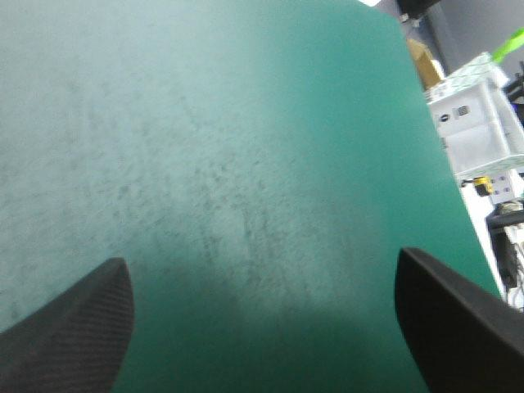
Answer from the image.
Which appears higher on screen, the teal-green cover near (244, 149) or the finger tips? the teal-green cover near (244, 149)
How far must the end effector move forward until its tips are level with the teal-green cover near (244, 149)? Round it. 0.29m
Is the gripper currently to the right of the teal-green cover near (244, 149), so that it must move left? yes
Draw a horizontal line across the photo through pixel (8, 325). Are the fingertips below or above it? above
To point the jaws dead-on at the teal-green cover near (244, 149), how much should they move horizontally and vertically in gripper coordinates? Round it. 0.01m left; 0.05m down
